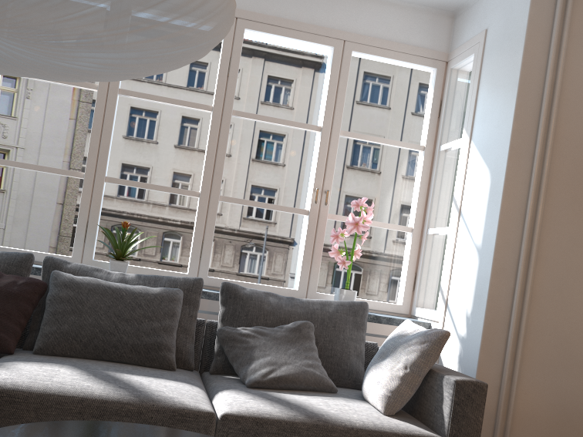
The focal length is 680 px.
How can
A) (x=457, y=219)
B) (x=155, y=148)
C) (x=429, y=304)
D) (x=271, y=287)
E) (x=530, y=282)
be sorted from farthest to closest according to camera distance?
(x=155, y=148)
(x=429, y=304)
(x=271, y=287)
(x=457, y=219)
(x=530, y=282)

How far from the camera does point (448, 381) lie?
2.86 m

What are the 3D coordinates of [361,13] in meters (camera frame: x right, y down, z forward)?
(0.44, -1.29, 4.40)

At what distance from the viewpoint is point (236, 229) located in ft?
190

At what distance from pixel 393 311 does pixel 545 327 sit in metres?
1.05

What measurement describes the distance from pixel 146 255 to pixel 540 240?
56.2 meters

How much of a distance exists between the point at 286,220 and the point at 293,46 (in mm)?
30317

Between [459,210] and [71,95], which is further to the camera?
[71,95]

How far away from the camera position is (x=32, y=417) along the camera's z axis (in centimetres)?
244

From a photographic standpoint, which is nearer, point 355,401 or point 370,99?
point 355,401

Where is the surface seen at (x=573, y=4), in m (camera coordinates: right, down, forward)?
(1.44, -1.09, 3.63)

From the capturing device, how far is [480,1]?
13.7 ft

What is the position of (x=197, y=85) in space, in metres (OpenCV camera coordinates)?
(-8.04, -11.40, 58.93)

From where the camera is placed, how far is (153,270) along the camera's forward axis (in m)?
4.05

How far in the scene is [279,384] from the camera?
121 inches

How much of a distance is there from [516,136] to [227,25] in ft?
7.14

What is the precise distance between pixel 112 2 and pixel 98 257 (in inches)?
2316

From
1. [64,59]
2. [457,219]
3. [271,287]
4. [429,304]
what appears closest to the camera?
[64,59]

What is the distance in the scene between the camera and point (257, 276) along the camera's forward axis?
57095mm

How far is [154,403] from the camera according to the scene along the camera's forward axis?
8.43ft

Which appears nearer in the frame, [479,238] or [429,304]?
[479,238]

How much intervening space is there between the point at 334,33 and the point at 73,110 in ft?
188

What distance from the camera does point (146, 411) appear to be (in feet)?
8.32
